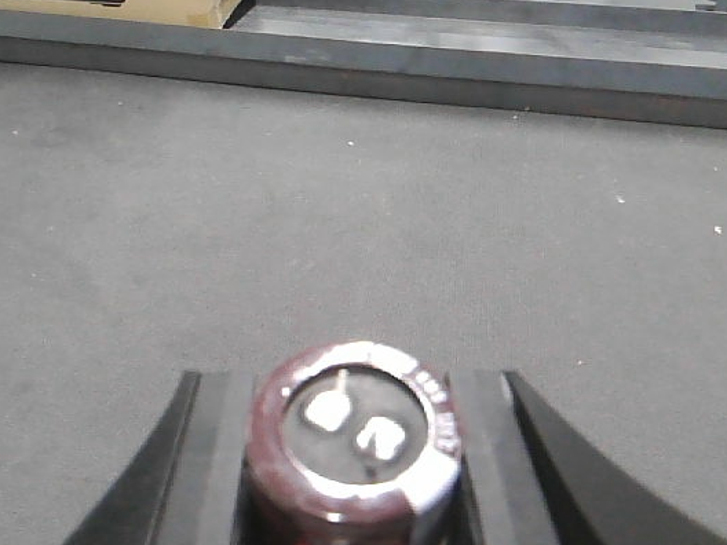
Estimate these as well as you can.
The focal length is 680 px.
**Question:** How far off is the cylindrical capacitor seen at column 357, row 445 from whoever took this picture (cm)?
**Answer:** approximately 8.9 centimeters

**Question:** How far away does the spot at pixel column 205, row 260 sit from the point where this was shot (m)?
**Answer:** approximately 0.645 meters

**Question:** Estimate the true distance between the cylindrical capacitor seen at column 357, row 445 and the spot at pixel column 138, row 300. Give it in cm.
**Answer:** approximately 55.3 centimeters

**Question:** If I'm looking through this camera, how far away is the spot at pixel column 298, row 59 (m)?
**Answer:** approximately 0.856 meters

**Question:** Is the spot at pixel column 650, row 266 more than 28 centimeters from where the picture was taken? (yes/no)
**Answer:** yes

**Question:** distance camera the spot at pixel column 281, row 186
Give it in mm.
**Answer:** approximately 735 millimeters

